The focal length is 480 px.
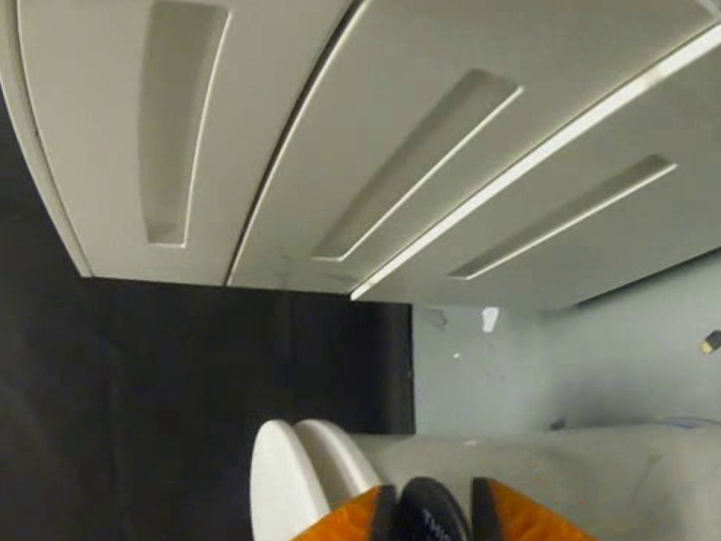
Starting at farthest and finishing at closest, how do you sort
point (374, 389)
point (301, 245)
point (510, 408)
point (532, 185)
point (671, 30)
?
point (374, 389)
point (510, 408)
point (301, 245)
point (532, 185)
point (671, 30)

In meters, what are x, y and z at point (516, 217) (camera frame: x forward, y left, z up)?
(0.282, -0.094, 0.038)

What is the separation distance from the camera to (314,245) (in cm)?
32.8

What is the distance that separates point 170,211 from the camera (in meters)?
0.277

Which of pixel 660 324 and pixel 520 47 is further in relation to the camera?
pixel 660 324

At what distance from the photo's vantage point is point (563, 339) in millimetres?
545

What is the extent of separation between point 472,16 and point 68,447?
0.969 m

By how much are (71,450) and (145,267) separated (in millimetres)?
672

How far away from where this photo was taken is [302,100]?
0.191m

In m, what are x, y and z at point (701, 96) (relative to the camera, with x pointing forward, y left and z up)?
(0.161, -0.147, 0.094)

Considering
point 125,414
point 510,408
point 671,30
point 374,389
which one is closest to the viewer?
point 671,30

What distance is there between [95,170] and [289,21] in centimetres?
14.4

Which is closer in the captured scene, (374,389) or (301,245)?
(301,245)

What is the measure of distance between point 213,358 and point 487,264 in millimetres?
712

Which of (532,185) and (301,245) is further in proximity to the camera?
(301,245)

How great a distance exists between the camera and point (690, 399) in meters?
0.374

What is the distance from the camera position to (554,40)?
14.9 centimetres

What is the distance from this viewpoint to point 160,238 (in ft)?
1.003

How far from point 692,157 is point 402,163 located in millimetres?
159

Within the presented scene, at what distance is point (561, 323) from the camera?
0.551 metres

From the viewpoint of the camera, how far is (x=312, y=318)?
1.062 metres

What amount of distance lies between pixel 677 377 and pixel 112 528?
0.998m

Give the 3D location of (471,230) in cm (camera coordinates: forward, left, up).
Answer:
(30.2, -7.0, 3.0)
